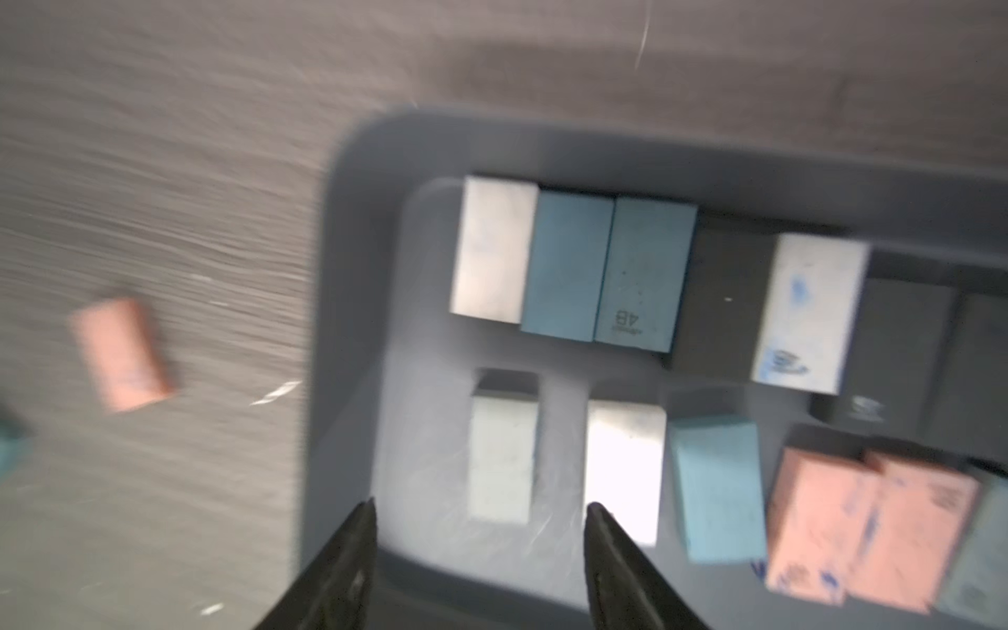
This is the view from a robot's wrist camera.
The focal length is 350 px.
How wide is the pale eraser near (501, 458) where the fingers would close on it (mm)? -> 25 mm.
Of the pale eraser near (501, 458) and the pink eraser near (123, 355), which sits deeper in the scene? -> The pink eraser.
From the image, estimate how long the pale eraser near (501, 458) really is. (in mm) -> 46 mm.
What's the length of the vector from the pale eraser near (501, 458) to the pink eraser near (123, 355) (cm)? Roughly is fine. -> 17 cm.
